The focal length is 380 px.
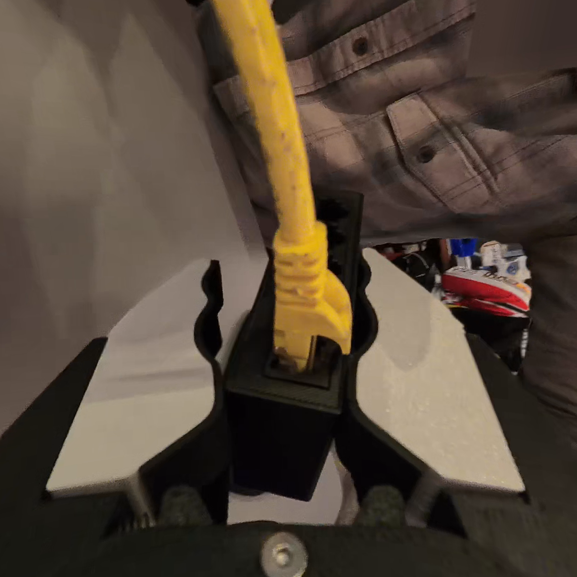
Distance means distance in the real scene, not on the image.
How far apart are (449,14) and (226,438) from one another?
0.330 m

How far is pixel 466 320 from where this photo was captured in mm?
1557

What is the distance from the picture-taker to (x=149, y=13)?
32.4cm

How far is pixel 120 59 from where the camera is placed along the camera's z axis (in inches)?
11.65

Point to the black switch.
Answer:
[284,427]

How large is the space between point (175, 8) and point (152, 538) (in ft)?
1.390

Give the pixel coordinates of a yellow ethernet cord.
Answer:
(254, 56)

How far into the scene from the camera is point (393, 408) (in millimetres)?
73

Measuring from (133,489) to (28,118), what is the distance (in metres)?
0.261

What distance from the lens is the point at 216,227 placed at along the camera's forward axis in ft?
1.235

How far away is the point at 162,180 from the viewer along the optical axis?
1.059 ft

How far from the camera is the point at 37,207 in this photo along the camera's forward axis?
0.237 metres

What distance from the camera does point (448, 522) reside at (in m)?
0.059

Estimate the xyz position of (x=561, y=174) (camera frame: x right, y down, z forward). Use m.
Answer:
(0.205, -0.085, 0.290)

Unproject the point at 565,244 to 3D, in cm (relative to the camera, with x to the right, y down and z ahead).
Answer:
(23.3, -3.6, 32.5)

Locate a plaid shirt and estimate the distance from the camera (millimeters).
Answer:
(522, 129), 295 millimeters
